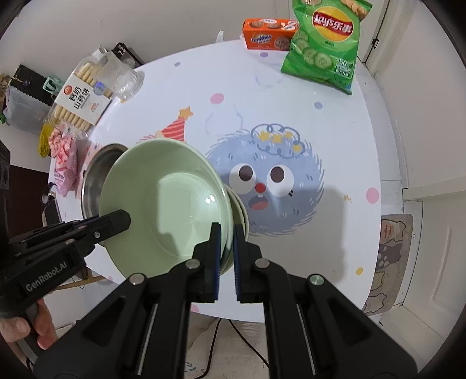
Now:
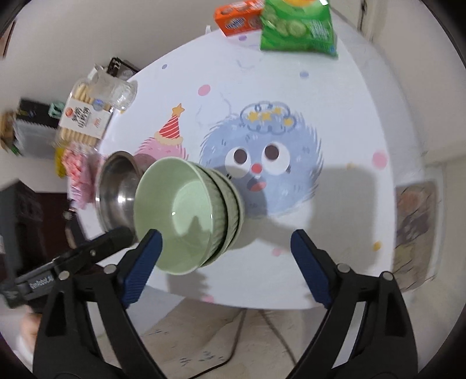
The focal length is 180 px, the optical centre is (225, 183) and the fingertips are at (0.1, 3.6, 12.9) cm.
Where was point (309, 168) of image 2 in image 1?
[310, 195]
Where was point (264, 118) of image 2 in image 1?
[274, 139]
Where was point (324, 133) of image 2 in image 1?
[328, 165]
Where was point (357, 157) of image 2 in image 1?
[353, 190]
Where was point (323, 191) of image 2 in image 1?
[319, 217]
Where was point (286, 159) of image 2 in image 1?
[290, 183]
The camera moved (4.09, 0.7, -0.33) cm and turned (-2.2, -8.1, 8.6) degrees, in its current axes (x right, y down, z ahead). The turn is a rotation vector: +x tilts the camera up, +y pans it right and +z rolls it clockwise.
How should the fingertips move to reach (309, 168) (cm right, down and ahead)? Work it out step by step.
Match in image 1: (310, 195)
Lens distortion: small
With the camera's turn undone = (310, 195) rotated by (2.2, 8.1, -8.6) degrees = (344, 173)
Parallax in x = 344 − 309 = 35 px
Pixels from centre = 344 − 225 = 119 px
Depth = (focal length × move right − pixels from centre × move ahead) / parallax = (180 × 4.09 − 119 × (-0.33)) / 35 = (736.2 − (-39.27)) / 35 = 775.47 / 35 = 22.2 cm
Right of the camera ≈ 11.4 cm
Down from the camera ≈ -1.9 cm
From the fingertips = (right, down, depth) − fingertips = (11.4, -1.9, 22.2) − (0.1, 3.6, 12.9) = (11.3, -5.5, 9.3) cm
Between the fingers? no
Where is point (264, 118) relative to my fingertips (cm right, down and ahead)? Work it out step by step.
Match in image 1: (274, 139)
Lens distortion: small
With the camera's turn undone = (274, 139) rotated by (2.2, 8.1, -8.6) degrees = (295, 120)
Parallax in x = 295 − 264 = 31 px
Pixels from centre = 295 − 225 = 70 px
Depth = (focal length × move right − pixels from centre × move ahead) / parallax = (180 × 4.09 − 70 × (-0.33)) / 31 = (736.2 − (-23.1)) / 31 = 759.3 / 31 = 24.5 cm
Right of the camera ≈ 5.6 cm
Down from the camera ≈ -9.5 cm
From the fingertips = (right, down, depth) − fingertips = (5.6, -9.5, 24.5) − (0.1, 3.6, 12.9) = (5.5, -13.1, 11.6) cm
Between the fingers? no
